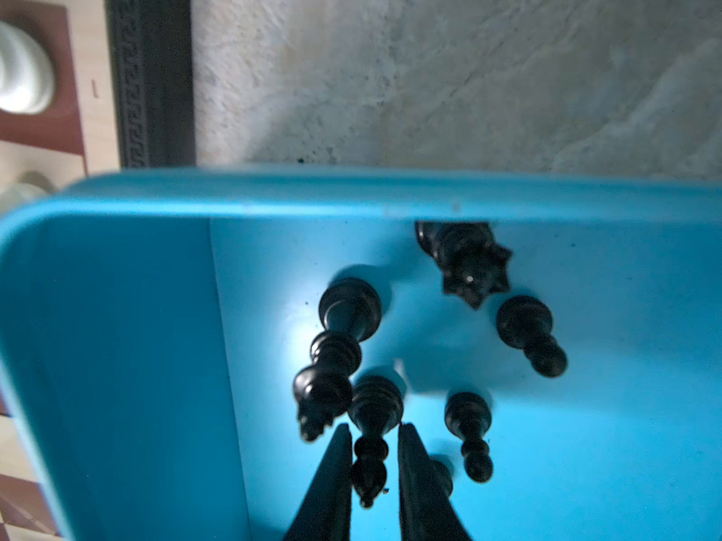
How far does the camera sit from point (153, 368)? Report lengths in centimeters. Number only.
7.7
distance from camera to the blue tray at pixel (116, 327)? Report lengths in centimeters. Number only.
6.5
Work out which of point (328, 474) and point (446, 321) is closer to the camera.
point (328, 474)
